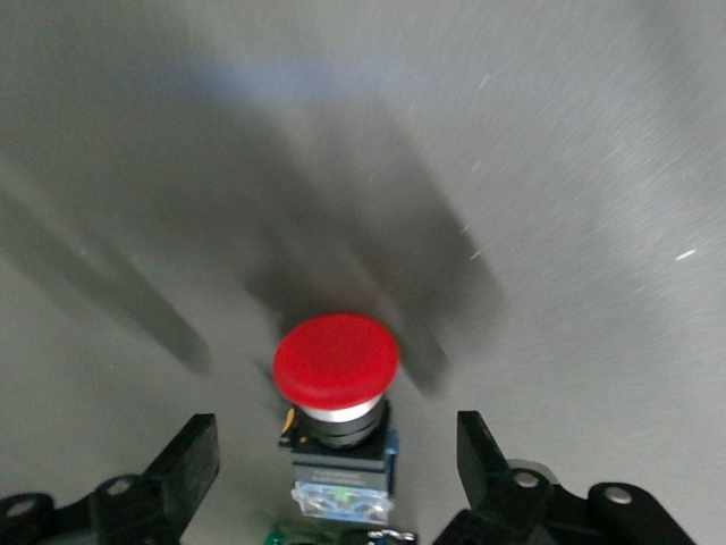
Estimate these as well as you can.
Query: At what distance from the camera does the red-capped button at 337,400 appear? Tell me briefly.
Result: About 12.3 centimetres.
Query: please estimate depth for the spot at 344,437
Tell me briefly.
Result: I'd estimate 13.6 centimetres.
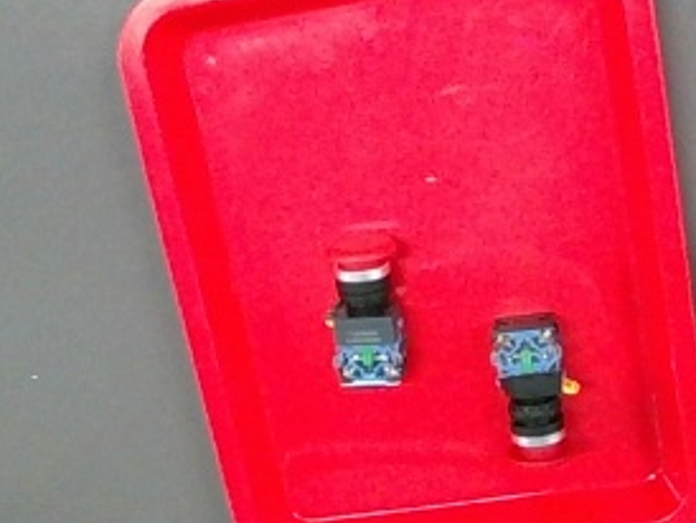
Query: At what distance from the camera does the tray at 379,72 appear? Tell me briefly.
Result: About 50.8 centimetres.
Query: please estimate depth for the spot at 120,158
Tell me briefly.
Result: I'd estimate 54.4 centimetres.
